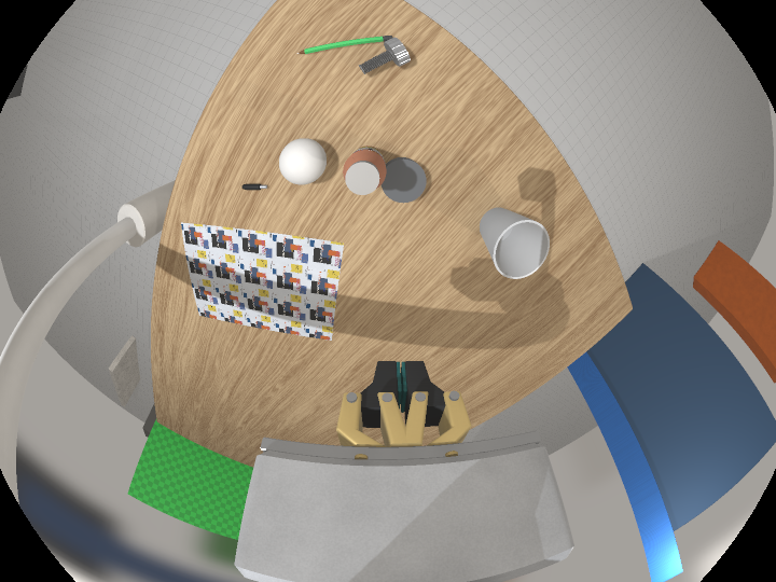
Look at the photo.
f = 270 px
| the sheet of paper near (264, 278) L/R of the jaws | left |
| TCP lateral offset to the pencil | 5.4 centimetres left |
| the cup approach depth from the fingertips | 26.0 centimetres |
